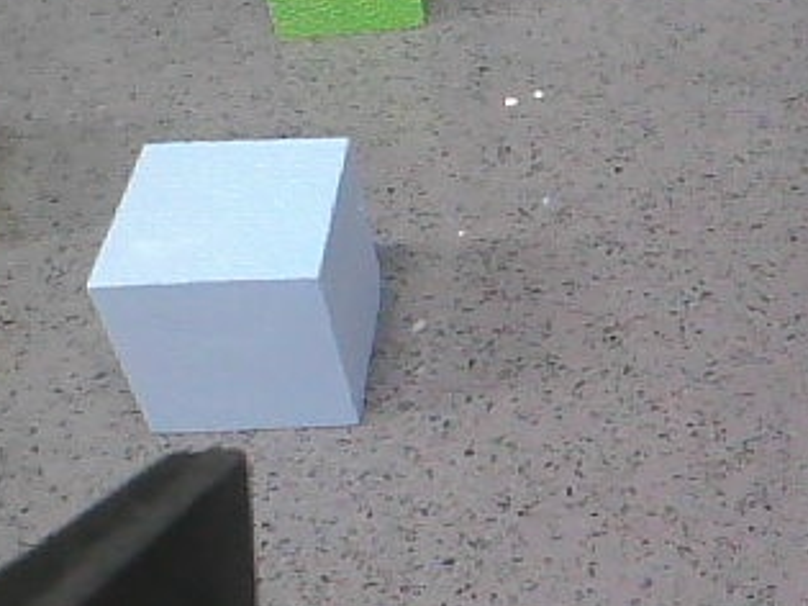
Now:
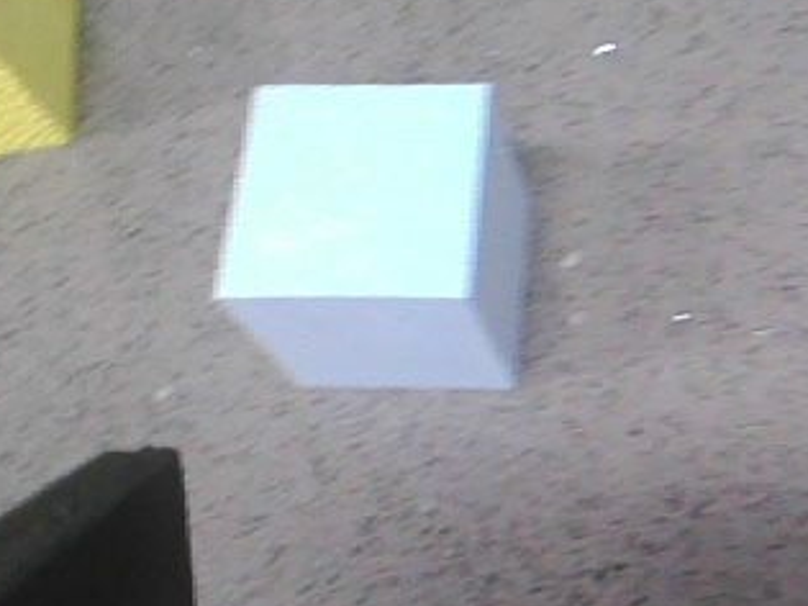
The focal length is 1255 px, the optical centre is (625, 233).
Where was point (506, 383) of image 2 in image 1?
[352, 416]
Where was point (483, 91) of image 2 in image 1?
[340, 142]
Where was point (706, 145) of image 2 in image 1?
[541, 239]
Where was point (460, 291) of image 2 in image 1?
[315, 275]
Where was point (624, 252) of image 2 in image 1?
[465, 318]
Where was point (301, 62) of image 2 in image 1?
hidden
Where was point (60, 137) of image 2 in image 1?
out of view
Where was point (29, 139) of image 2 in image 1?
out of view
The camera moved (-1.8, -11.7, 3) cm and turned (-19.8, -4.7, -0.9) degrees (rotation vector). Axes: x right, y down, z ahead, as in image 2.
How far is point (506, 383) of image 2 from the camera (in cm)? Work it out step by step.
Same point in image 1: (352, 416)
Lens distortion: small
With the camera's turn undone = (352, 416) rotated by (19.8, 4.7, 0.9) degrees = (458, -26)
Shift in y = -26 - 383 = -409 px
Pixels from centre = -26 - 233 = -259 px
Depth = (focal length * move down - pixels from centre * move ahead) / shift = (1255 * (-11.7) - (-259) * 3) / (-409) = (-14683.5 - (-777)) / (-409) = -13906.5 / (-409) = 34.0 cm
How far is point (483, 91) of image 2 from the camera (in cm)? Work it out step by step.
Same point in image 1: (340, 142)
Lens distortion: small
With the camera's turn undone = (340, 142) rotated by (19.8, 4.7, 0.9) degrees = (432, -323)
Shift in y = -323 - 91 = -414 px
Pixels from centre = -323 - 233 = -556 px
Depth = (focal length * move down - pixels from centre * move ahead) / shift = (1255 * (-11.7) - (-556) * 3) / (-414) = (-14683.5 - (-1668)) / (-414) = -13015.5 / (-414) = 31.4 cm
